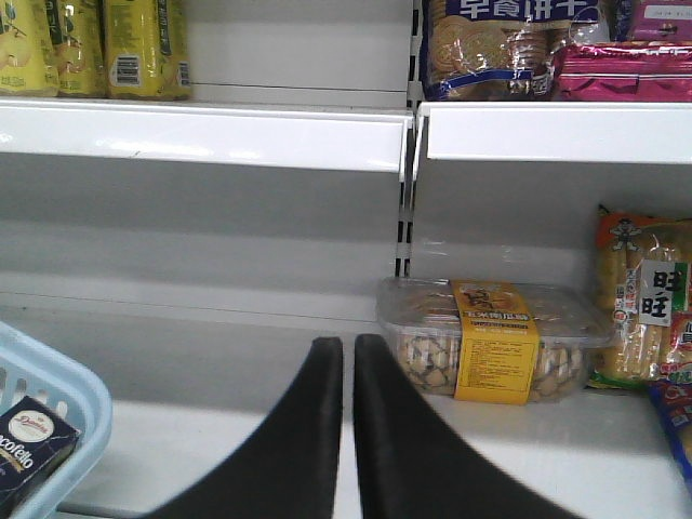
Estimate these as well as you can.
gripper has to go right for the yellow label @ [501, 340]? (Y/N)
Y
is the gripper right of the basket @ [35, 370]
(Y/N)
Y
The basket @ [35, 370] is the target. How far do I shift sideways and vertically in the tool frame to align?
20.5cm left and 13.9cm down
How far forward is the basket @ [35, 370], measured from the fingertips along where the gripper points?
20.8cm
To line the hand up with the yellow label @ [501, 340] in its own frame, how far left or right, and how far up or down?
15.6cm right and 20.5cm down
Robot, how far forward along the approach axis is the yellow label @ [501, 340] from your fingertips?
35.1cm
